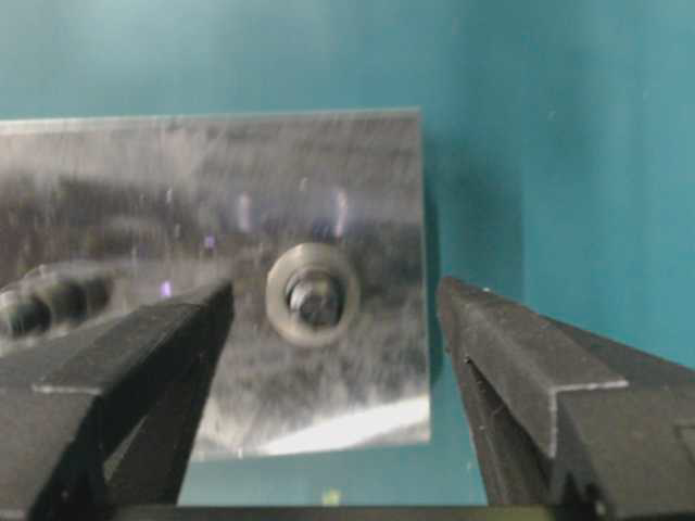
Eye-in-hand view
more distant: the surface at (x=359, y=410) or the washer seen at (x=313, y=295): the surface at (x=359, y=410)
the metal block seen at (x=162, y=194) vs the surface at (x=689, y=432) nearer: the surface at (x=689, y=432)
line length the surface at (x=111, y=406) to the washer seen at (x=313, y=295): 69 mm
range to the surface at (x=46, y=391): 88 mm
the surface at (x=111, y=406) camera depth: 92 mm
depth of the surface at (x=371, y=121): 202 mm
range to the surface at (x=73, y=394): 88 mm
distance between the surface at (x=371, y=121) and the metal block seen at (x=162, y=194): 63 mm
